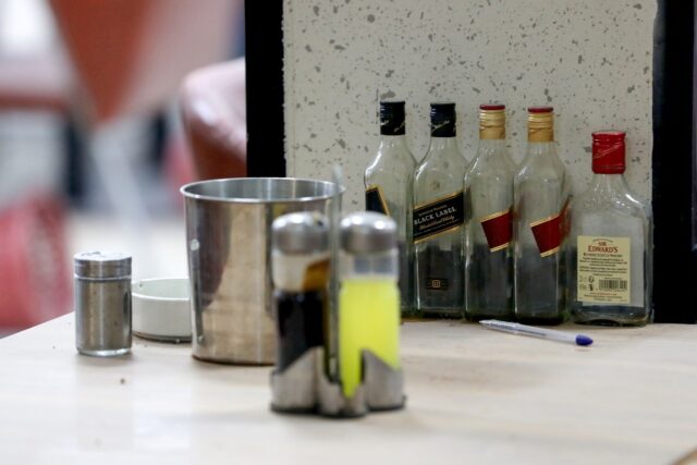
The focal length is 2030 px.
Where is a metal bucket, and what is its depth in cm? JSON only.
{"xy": [240, 260], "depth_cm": 169.3}
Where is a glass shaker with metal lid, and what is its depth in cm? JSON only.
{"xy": [300, 306], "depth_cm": 156.5}
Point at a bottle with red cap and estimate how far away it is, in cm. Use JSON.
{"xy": [541, 224], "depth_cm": 182.9}
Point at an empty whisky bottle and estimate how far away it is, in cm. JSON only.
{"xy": [489, 222], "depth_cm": 184.9}
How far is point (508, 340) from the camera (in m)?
1.79
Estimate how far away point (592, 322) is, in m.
1.85
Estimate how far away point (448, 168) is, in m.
1.87
